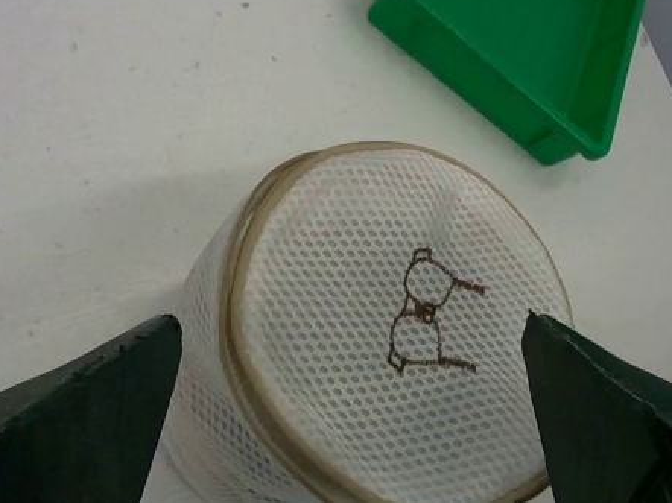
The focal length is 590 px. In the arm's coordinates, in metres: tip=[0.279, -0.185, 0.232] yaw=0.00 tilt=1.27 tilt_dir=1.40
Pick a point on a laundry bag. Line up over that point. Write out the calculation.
Laundry bag: pixel (358, 303)
Where the gripper would land: (263, 365)
Error right in the image ≈ 0.037 m
Error up in the image ≈ 0.027 m
Image right, in the arm's axes = (cos(yaw), sin(yaw)) = (cos(0.00), sin(0.00)) = (1.000, 0.000)
Image up, in the arm's axes = (-sin(yaw), cos(yaw)) = (0.000, 1.000)
Move = error right × image right + error up × image up = 0.037 × (1.000, 0.000) + 0.027 × (0.000, 1.000) = (0.037, 0.027) m
Target = tip + move = (0.279, -0.185) + (0.037, 0.027) = (0.316, -0.158) m
Length of the move = √(0.037² + 0.027²) = 0.046 m
Already lined up (within 0.02 m)? 0.046 ≥ 0.02, so no
